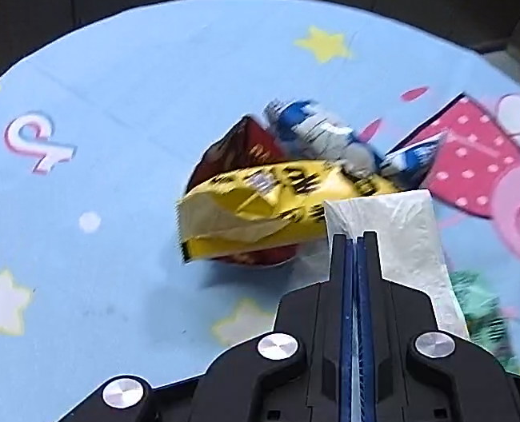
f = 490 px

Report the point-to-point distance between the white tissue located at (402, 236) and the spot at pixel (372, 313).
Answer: 59 millimetres
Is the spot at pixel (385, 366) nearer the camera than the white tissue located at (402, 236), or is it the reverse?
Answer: the spot at pixel (385, 366)
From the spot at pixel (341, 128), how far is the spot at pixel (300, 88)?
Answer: 119 millimetres
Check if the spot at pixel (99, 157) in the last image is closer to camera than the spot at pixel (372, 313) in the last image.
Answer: no
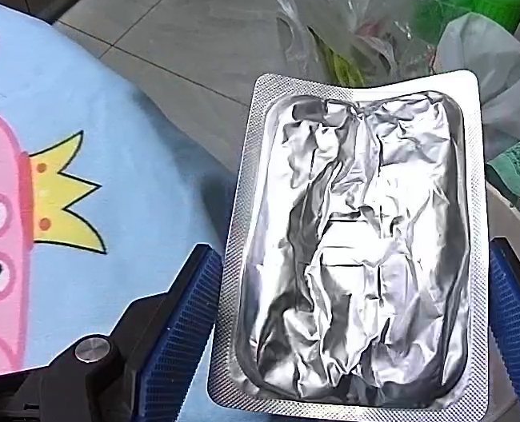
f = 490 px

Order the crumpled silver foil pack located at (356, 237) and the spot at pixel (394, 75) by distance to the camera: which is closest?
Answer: the crumpled silver foil pack located at (356, 237)
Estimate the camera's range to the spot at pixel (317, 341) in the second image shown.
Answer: 110 millimetres
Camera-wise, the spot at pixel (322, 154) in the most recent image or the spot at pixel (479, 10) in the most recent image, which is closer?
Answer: the spot at pixel (322, 154) in the most recent image
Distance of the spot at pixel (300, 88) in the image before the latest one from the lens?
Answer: 367 millimetres
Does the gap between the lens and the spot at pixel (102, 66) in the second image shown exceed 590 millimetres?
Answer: no
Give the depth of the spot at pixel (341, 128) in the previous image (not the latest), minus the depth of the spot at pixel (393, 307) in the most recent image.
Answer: 152 millimetres
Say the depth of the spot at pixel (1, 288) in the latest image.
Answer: 186 millimetres
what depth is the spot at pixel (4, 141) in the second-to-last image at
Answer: 299 millimetres
